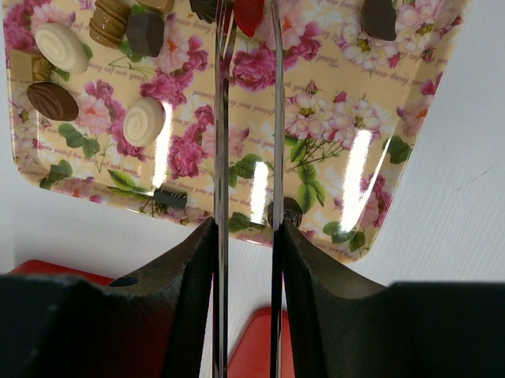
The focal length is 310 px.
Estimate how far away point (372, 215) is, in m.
0.233
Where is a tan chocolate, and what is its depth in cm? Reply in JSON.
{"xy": [30, 66], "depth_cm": 21.6}
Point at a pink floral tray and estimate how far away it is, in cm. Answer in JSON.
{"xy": [360, 90], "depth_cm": 21.1}
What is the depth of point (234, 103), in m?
0.223
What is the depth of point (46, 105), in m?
0.226
